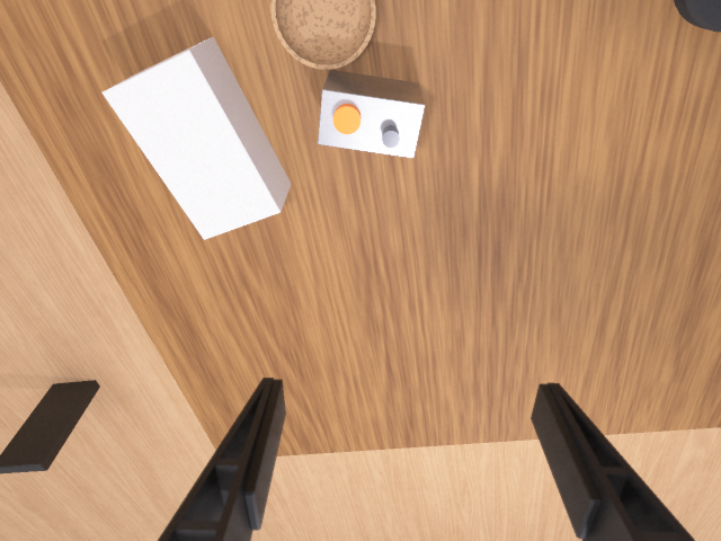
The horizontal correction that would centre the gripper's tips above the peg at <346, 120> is 34mm.
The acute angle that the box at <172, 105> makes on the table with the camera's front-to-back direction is 25°.
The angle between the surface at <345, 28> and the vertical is 90°.
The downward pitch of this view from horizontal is 54°.
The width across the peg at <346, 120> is 21mm.
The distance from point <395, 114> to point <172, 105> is 170mm.
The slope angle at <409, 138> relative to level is 0°.
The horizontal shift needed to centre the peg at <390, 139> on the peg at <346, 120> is 35mm.
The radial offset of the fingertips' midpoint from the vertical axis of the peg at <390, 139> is 26mm.
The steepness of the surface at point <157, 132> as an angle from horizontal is 0°.
